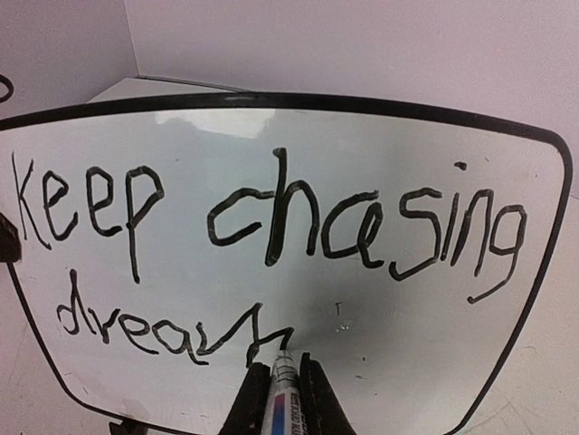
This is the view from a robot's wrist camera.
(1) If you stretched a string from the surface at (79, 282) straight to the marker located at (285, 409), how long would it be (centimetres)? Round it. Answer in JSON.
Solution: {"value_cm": 13}
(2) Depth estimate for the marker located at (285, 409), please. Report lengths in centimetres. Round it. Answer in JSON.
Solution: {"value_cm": 7}
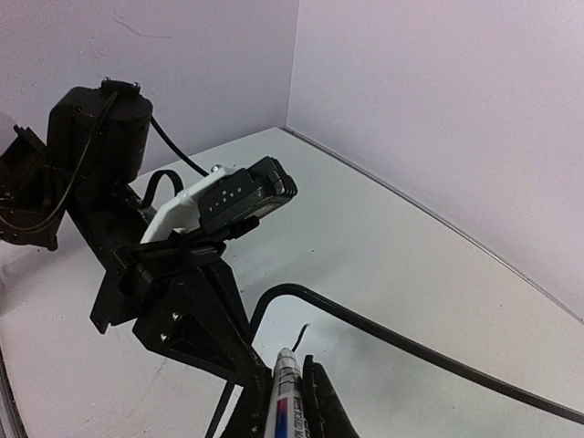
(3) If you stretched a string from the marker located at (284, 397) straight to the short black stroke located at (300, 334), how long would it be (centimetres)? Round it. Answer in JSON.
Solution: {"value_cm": 30}
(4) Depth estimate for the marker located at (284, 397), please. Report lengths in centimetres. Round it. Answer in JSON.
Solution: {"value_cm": 7}
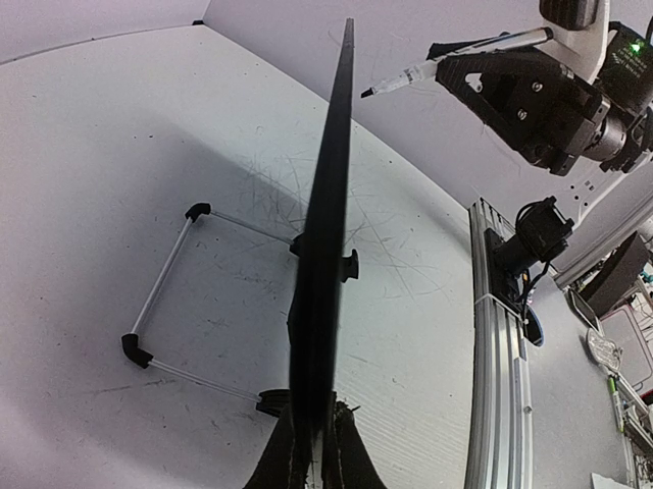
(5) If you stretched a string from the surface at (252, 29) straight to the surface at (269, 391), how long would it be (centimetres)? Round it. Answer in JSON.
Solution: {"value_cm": 73}
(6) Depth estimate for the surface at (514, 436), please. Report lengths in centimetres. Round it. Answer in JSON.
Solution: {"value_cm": 31}
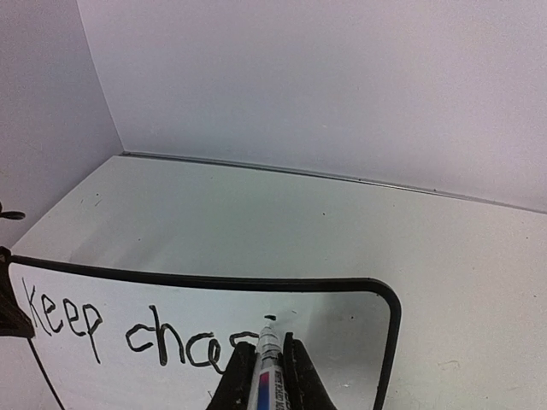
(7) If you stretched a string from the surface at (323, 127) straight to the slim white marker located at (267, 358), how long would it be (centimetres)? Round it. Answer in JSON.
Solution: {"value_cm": 50}
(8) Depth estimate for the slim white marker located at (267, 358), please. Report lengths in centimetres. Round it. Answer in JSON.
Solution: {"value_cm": 8}
